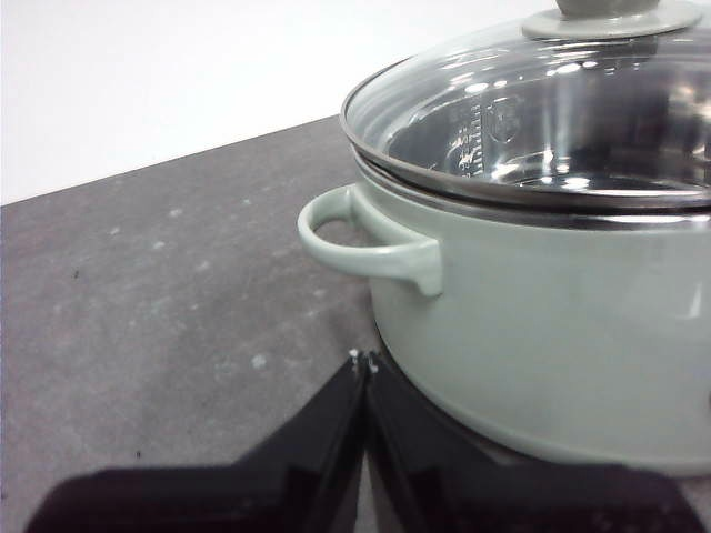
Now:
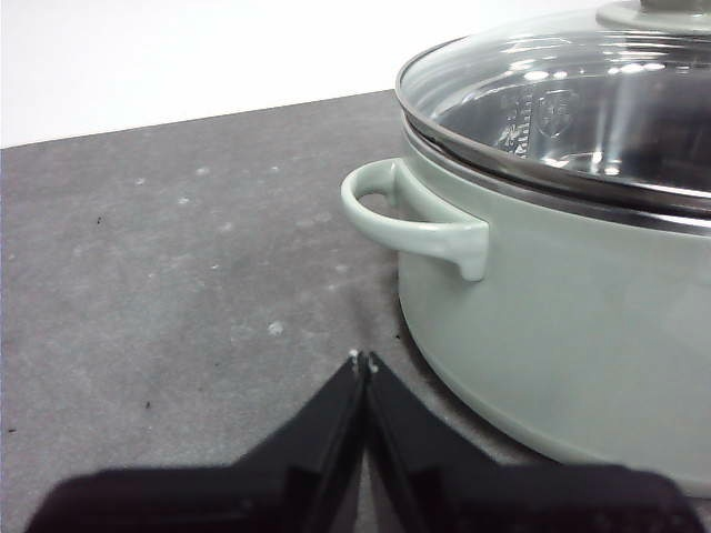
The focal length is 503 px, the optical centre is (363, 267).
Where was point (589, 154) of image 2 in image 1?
[540, 154]
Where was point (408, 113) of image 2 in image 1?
[354, 144]
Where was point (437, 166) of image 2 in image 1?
[385, 190]
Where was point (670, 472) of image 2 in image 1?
[646, 458]
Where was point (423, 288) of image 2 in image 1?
[393, 306]
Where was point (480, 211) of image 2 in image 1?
[430, 230]
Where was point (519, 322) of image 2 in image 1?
[482, 330]
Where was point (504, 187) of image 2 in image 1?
[451, 205]
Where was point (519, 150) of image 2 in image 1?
[474, 158]
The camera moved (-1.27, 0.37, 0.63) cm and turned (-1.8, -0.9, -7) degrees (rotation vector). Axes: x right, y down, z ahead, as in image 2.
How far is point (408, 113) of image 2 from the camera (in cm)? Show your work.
Same point in image 1: (354, 144)
Lens distortion: small
Without the rotation = (354, 144) rotated by (1.8, 0.9, 7) degrees = (378, 127)
Shift in x = 378 - 408 = -30 px
Pixels from centre = 378 - 363 = 15 px
Depth = (focal length * move right - pixels from centre * move ahead) / shift = (503 * (-1.27) - 15 * 0.63) / (-30) = (-638.81 - 9.45) / (-30) = -648.26 / (-30) = 21.6 cm
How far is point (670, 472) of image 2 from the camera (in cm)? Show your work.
Same point in image 1: (646, 458)
Lens distortion: small
Without the rotation = (646, 458) rotated by (1.8, 0.9, 7) degrees = (628, 475)
Shift in x = 628 - 670 = -42 px
Pixels from centre = 628 - 363 = 265 px
Depth = (focal length * move right - pixels from centre * move ahead) / shift = (503 * (-1.27) - 265 * 0.63) / (-42) = (-638.81 - 166.95) / (-42) = -805.76 / (-42) = 19.2 cm
